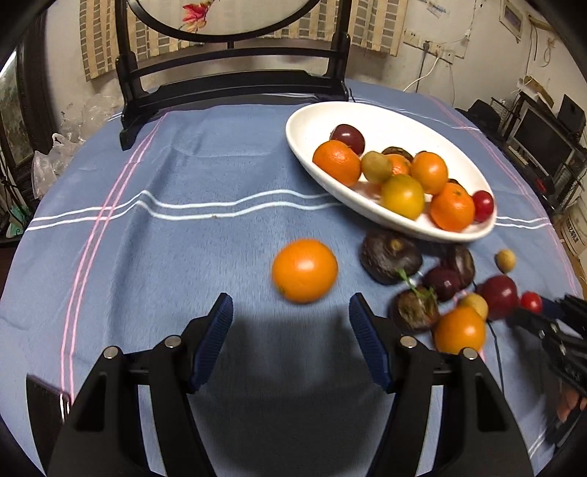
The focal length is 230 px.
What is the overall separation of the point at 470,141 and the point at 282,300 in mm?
524

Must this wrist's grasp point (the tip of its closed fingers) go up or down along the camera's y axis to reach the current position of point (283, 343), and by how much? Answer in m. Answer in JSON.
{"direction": "down", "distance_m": 0.025}

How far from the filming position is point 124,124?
0.235m

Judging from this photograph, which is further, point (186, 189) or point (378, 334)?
point (186, 189)

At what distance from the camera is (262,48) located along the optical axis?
24.0 cm

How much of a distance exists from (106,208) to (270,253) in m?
0.178

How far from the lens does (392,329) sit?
0.272ft

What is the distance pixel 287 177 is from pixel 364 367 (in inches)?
6.56

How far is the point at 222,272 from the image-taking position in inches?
5.77

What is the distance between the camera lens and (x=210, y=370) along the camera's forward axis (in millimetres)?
76

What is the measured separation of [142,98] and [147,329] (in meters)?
0.354

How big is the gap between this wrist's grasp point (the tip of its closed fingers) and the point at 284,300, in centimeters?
1.0

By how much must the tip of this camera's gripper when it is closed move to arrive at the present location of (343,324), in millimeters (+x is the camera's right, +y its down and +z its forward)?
(34, 17, 1)

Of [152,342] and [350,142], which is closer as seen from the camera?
[152,342]

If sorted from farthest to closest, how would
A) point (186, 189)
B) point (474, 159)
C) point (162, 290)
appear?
point (474, 159) > point (186, 189) > point (162, 290)

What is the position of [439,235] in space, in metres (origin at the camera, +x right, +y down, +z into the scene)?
(0.104, -0.004, 0.132)

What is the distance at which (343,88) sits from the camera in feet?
0.919

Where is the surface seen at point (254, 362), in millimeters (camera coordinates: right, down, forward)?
(-20, 69, 114)

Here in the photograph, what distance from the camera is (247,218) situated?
0.576 feet

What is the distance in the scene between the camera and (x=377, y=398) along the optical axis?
103 mm

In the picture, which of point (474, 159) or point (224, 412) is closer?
point (224, 412)

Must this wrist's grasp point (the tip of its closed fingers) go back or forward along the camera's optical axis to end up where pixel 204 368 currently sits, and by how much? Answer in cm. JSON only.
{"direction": "back", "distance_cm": 6.0}

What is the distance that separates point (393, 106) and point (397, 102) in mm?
45

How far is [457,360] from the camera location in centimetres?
6.1

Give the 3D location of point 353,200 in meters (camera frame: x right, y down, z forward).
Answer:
(0.042, -0.028, 0.146)

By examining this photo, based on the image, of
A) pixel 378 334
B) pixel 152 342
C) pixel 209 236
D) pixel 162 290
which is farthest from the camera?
pixel 209 236

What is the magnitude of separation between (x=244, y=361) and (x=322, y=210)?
5.07 inches
